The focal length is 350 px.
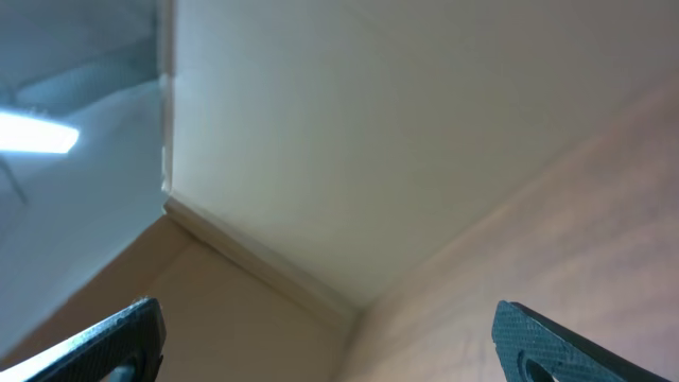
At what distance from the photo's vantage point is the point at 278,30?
0.612 m

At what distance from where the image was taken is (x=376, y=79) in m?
0.602

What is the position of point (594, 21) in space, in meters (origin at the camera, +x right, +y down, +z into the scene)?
(0.332, -0.216, 0.437)

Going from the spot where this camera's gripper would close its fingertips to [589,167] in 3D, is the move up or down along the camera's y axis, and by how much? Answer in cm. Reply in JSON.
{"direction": "up", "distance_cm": 6.7}

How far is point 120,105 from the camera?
232.5 centimetres

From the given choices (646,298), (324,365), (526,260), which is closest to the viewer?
(646,298)

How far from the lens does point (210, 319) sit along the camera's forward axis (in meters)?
1.073

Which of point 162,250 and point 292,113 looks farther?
point 162,250

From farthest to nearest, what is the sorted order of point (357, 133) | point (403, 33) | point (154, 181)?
point (154, 181) → point (357, 133) → point (403, 33)

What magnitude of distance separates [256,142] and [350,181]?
24.6 centimetres

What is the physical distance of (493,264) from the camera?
1.832ft

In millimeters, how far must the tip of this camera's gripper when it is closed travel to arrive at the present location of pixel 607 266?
383

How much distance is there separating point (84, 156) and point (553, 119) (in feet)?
9.059

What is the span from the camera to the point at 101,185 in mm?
2268

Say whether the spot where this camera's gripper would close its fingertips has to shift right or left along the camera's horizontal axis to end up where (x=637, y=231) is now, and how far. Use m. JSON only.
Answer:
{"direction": "right", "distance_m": 0.305}

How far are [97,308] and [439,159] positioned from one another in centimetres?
101.6

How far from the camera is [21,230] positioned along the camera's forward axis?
203.4cm

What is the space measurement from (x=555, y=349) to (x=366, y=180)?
699mm

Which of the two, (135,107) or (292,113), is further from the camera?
(135,107)

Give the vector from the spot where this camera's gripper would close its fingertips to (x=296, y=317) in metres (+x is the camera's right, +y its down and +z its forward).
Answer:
(-0.132, 0.391, 1.048)

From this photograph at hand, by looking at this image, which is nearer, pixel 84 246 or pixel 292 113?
pixel 292 113

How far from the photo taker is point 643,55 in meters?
0.442

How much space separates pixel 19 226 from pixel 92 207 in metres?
0.386

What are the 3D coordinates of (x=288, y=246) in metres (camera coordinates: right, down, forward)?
(-0.151, 0.178, 1.077)

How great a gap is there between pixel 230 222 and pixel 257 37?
0.642 m

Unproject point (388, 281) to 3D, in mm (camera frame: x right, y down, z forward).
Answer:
(151, 266, 993)

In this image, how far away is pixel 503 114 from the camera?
55.8 cm
